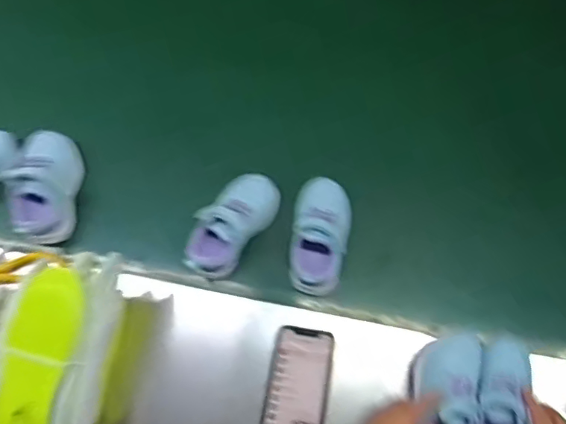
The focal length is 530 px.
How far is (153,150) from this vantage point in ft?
2.734

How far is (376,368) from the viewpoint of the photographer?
1065mm

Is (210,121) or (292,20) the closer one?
(292,20)

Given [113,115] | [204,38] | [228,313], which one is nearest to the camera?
[204,38]

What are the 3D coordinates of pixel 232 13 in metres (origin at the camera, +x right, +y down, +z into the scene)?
(-0.066, -0.264, 0.730)

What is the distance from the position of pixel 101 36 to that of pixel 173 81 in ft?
0.419

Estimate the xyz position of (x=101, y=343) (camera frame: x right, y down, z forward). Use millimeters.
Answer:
(-193, 141, 580)

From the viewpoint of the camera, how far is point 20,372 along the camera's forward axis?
54.3 cm

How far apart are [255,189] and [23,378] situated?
0.348 metres

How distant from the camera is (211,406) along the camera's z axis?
141.0cm

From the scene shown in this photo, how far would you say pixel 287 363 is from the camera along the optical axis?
0.660m

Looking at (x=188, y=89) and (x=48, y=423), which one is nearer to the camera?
(x=48, y=423)

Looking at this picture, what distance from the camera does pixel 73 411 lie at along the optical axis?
566 mm

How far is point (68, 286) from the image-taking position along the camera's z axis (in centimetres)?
56.1

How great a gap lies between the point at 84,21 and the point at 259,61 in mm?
280

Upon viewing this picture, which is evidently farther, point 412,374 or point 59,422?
point 412,374

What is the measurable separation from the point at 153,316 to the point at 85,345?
0.201 metres

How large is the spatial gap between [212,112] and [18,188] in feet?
0.912

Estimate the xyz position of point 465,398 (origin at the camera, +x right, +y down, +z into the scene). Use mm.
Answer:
(205, 209, 573)

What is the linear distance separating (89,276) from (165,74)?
35.8 centimetres

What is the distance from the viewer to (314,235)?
2.215ft

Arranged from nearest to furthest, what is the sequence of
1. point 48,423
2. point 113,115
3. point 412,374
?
1. point 48,423
2. point 412,374
3. point 113,115

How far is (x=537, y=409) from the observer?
56.3cm
